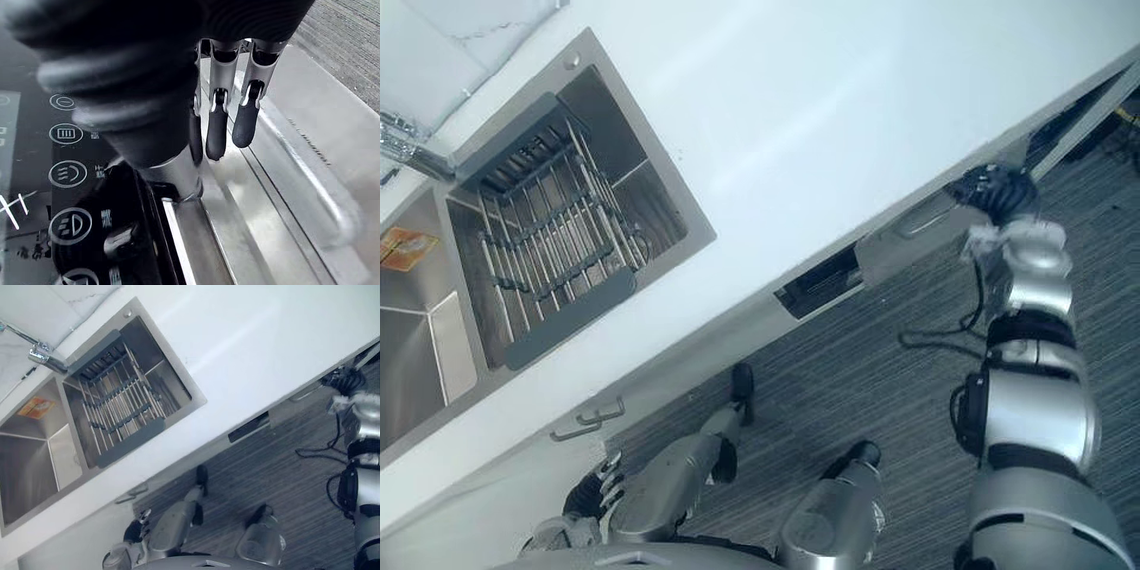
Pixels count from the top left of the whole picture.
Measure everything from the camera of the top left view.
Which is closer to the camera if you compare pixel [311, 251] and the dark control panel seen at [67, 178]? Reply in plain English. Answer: It's the dark control panel seen at [67, 178].
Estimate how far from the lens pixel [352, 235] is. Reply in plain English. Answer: Roughly 10.8 cm from the viewpoint.
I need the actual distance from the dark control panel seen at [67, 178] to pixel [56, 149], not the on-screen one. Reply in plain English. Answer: The distance is about 1.7 cm.
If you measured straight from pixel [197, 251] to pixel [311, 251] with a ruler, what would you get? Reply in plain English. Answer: The distance is about 6.7 cm.
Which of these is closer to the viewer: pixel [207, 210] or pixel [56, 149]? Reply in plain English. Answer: pixel [56, 149]
